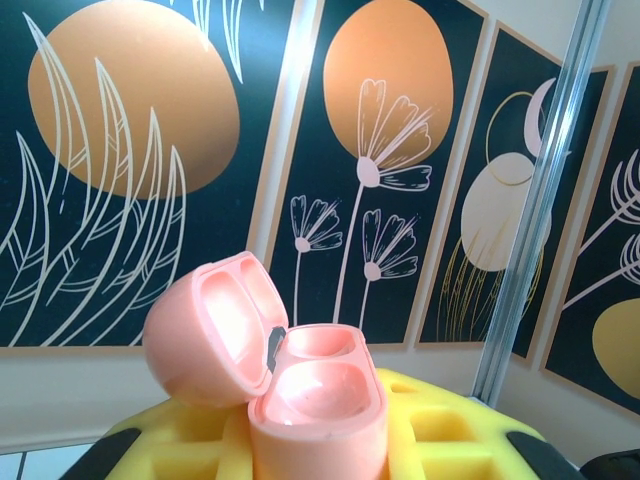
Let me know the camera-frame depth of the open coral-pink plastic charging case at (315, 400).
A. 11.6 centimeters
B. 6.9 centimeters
B
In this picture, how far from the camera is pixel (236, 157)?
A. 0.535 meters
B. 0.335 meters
A
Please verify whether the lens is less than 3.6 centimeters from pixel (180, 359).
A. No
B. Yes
A
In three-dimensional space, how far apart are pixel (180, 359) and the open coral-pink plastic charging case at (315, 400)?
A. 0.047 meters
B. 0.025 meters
B
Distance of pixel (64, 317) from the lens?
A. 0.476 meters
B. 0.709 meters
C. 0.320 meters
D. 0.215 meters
A
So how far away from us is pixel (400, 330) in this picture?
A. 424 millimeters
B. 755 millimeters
B
